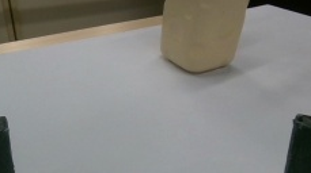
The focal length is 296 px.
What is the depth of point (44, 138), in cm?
26.6
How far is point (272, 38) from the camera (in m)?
0.493
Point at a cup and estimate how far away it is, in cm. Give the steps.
Pixel: (205, 21)
Edge pixels: (163, 18), (242, 27)
Span in the image = sqrt((242 - 163)^2 + (27 - 18)^2) = 80 px
Actual span: about 9.8 cm
Distance from the camera = focal length * actual span / span in the image = 296 * 9.8 / 80 = 36.3 cm
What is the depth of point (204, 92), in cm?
34.0
